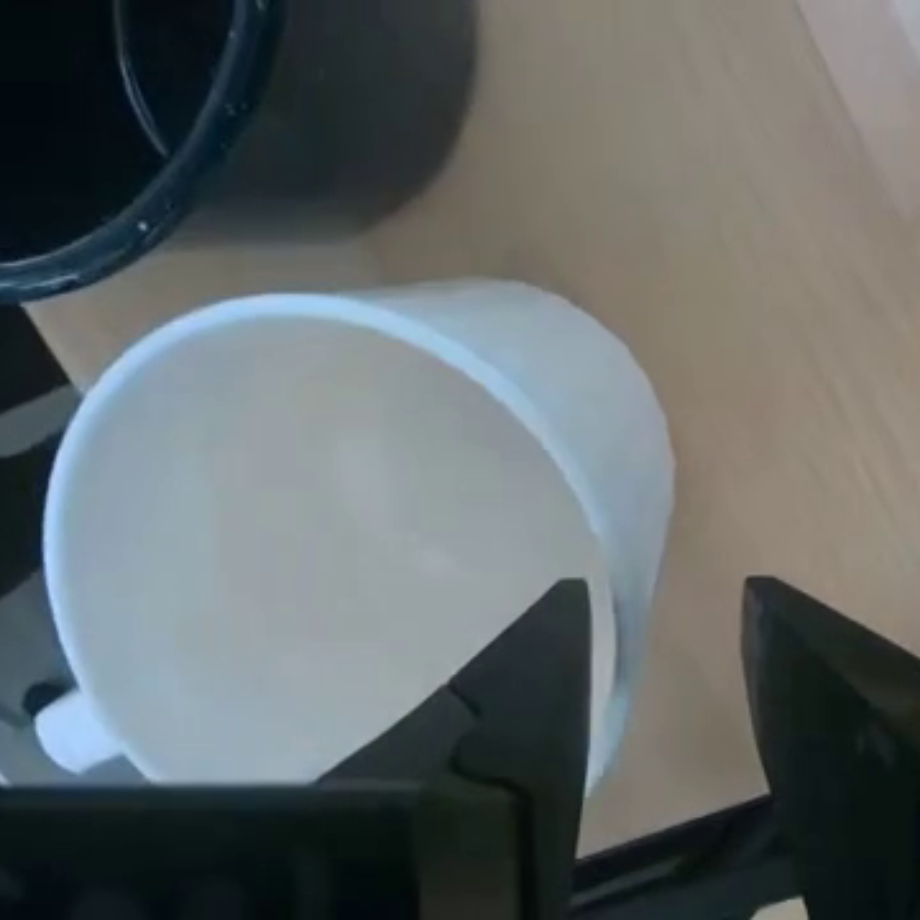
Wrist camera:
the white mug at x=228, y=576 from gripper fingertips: 3 in
